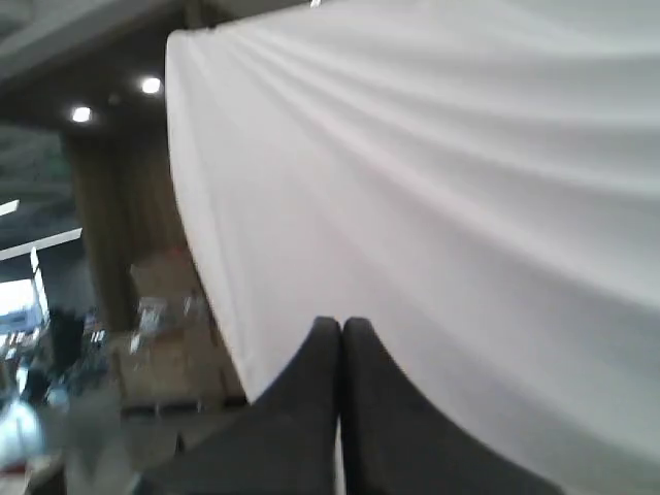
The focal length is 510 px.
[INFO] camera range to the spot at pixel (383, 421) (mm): 73
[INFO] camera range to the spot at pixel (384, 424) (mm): 72
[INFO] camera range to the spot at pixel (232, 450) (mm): 63
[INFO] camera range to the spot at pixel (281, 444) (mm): 65
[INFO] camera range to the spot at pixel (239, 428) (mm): 71
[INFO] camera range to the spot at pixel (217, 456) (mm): 62
